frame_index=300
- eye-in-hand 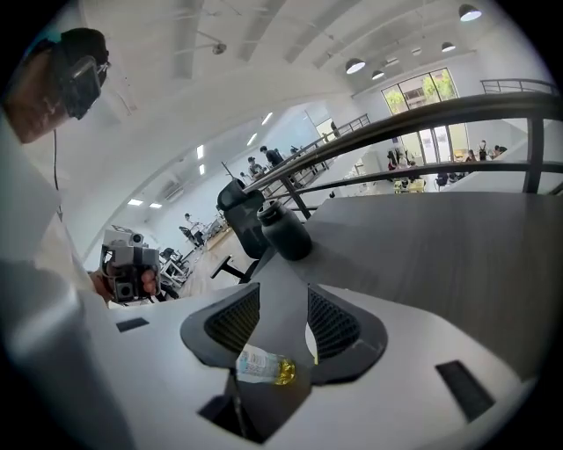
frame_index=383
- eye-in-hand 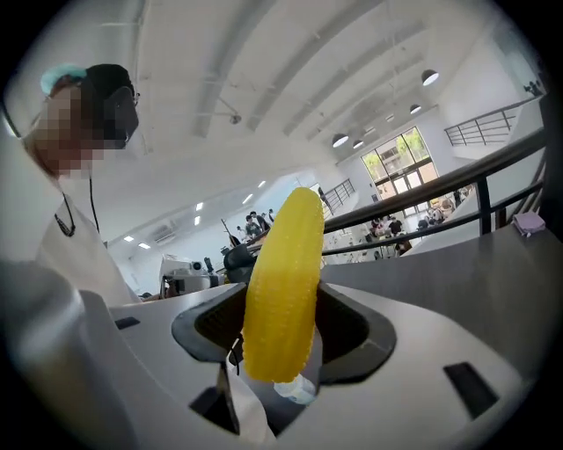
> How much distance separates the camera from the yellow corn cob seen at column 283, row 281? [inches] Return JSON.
{"answer_in": 3.0}
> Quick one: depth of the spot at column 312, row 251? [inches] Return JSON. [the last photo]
{"answer_in": 3.5}
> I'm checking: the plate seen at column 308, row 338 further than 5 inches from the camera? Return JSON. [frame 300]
{"answer": true}
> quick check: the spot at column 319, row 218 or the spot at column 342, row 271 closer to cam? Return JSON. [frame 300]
{"answer": "spot at column 342, row 271"}
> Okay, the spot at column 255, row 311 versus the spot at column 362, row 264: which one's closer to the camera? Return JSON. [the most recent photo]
{"answer": "spot at column 255, row 311"}
